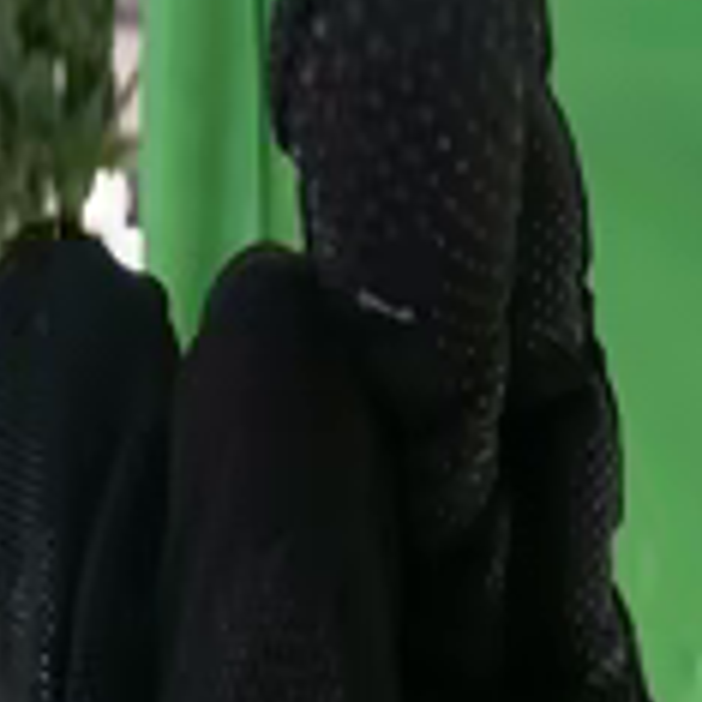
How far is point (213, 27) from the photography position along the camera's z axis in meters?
1.366

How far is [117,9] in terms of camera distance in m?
2.957

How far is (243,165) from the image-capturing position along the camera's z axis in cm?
139.0

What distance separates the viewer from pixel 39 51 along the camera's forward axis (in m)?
2.666

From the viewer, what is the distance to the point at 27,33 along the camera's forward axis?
104.52 inches

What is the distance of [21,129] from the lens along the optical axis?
2621 millimetres

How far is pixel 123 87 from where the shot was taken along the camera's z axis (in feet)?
9.985

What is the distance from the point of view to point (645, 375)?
1.213 meters

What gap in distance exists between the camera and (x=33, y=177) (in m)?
2.690
